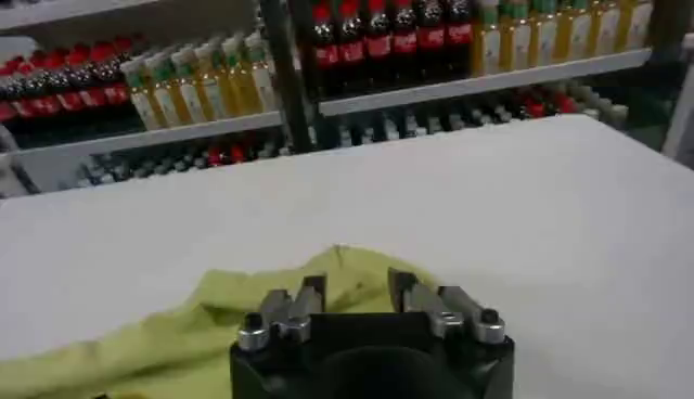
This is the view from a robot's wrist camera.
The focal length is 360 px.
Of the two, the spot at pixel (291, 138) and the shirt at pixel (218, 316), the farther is the spot at pixel (291, 138).
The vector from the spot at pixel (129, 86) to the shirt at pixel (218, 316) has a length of 99.9 centimetres.
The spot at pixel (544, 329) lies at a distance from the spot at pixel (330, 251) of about 18.0 centimetres.
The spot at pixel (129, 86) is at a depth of 102.2 centimetres.
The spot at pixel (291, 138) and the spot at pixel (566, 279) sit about 80.8 centimetres from each other.
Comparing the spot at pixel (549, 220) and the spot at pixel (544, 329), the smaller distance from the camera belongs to the spot at pixel (544, 329).
